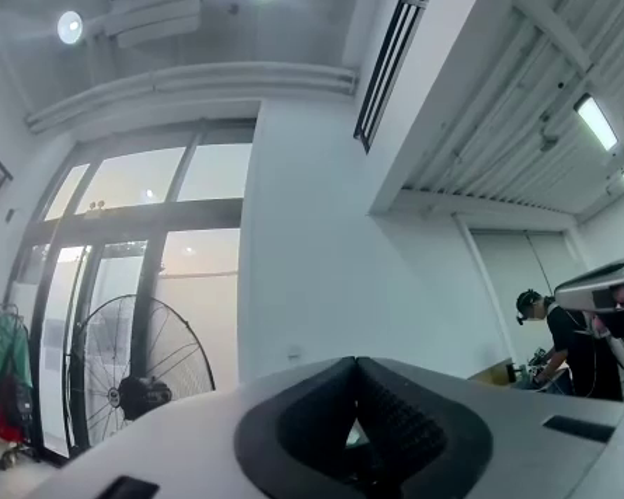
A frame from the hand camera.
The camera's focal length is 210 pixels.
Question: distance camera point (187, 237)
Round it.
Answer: 2.2 meters

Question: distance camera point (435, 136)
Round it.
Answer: 1.6 meters

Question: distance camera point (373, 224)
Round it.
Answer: 2.0 meters

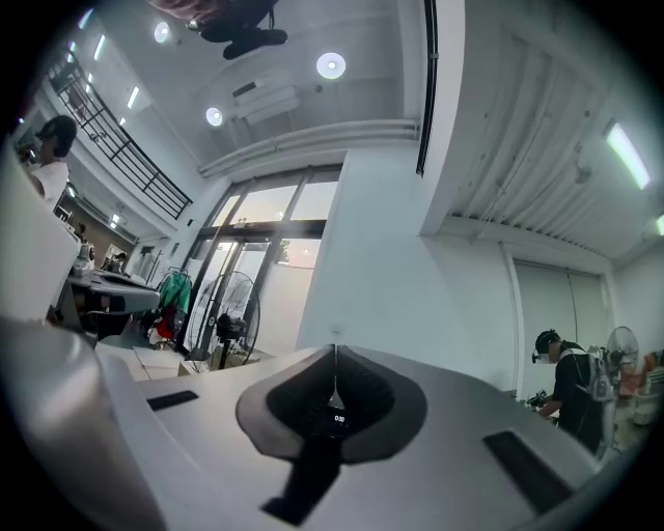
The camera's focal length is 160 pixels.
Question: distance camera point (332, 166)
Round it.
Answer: 3.3 meters

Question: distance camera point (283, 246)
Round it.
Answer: 2.5 meters

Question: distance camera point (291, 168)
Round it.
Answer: 3.6 meters

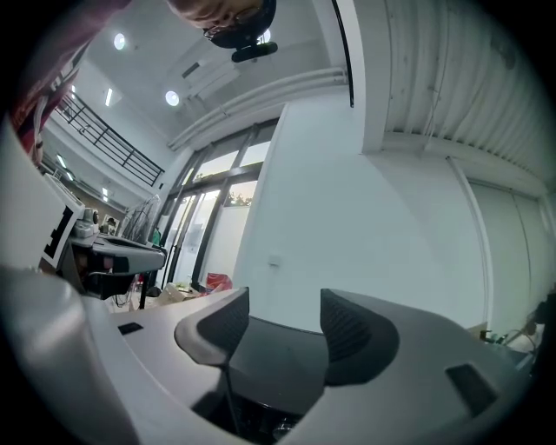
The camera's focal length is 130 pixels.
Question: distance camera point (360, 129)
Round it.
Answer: 1.1 meters

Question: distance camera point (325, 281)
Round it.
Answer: 0.9 meters

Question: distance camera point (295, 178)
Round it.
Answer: 1.4 meters

